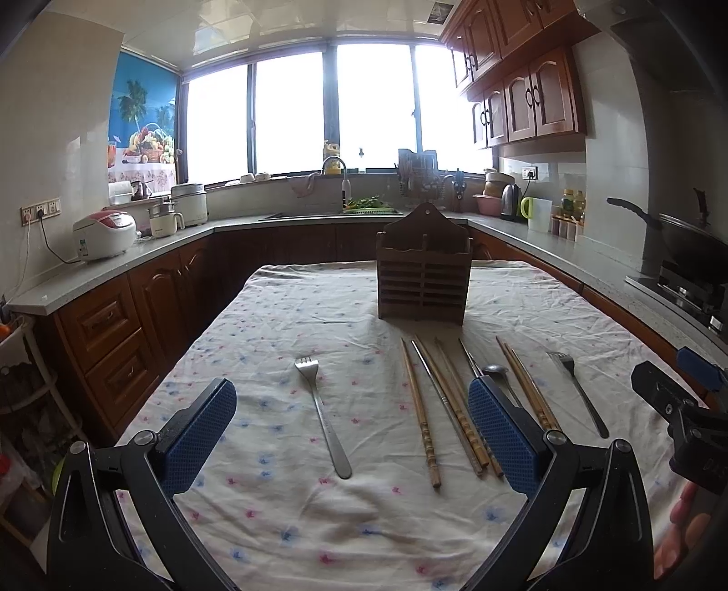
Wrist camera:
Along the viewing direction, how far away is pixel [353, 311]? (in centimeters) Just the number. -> 48.6
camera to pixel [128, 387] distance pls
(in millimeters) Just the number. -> 779
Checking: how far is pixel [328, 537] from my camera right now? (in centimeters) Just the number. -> 14.2
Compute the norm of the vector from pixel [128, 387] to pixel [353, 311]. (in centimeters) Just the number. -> 95.0
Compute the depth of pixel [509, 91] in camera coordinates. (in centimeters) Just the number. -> 104.4
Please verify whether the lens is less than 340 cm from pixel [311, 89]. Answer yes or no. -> Yes
